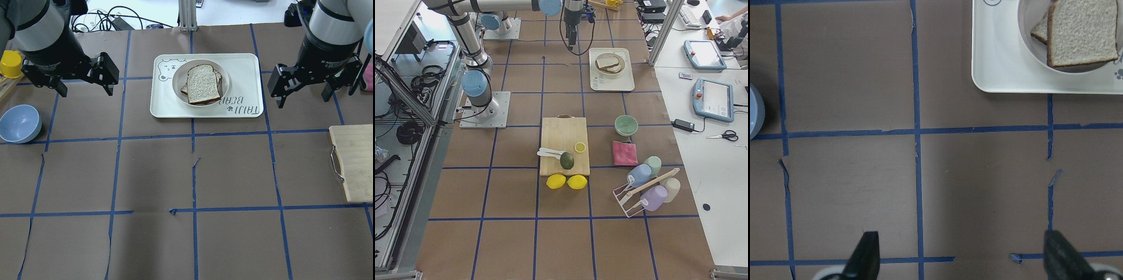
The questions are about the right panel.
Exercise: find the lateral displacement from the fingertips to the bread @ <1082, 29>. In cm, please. right by 23 centimeters
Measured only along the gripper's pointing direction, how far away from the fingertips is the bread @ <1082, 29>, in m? 0.32 meters
